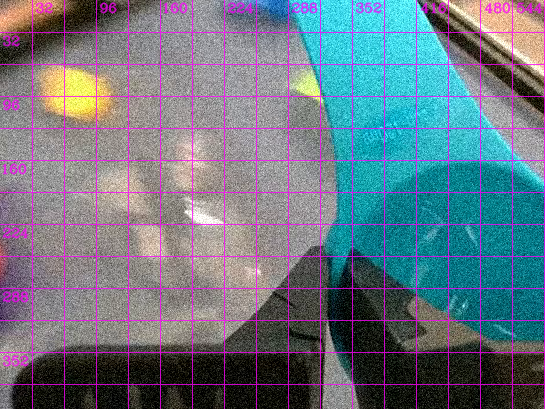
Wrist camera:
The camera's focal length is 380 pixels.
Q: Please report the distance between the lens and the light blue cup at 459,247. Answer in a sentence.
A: Seen from the camera, the light blue cup at 459,247 lies at a depth of 0.113 m.
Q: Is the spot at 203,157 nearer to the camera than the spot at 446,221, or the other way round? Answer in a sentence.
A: From the camera's viewpoint, the closer of the spot at 446,221 and the spot at 203,157 is the spot at 446,221.
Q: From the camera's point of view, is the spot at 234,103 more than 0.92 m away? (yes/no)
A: no
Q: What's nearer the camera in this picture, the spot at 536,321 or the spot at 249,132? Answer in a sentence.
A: Looking at the spot at 536,321 and the spot at 249,132, what sits nearer the lens is the spot at 536,321.
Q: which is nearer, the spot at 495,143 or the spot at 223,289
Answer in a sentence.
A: Between the spot at 495,143 and the spot at 223,289, the one more in the foreground is the spot at 495,143.
